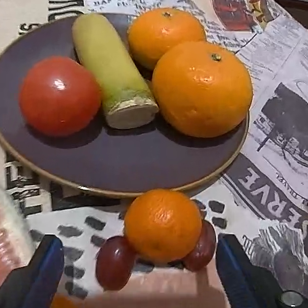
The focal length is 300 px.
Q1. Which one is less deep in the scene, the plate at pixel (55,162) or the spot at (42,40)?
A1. The plate at pixel (55,162)

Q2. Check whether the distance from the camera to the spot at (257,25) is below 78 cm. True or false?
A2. True

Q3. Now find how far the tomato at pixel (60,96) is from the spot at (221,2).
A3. 28.4 cm

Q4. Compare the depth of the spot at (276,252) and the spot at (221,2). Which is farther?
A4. The spot at (221,2)

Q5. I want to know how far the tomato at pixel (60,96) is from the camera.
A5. 15.3 cm

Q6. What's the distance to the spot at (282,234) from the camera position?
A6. 17.8 cm

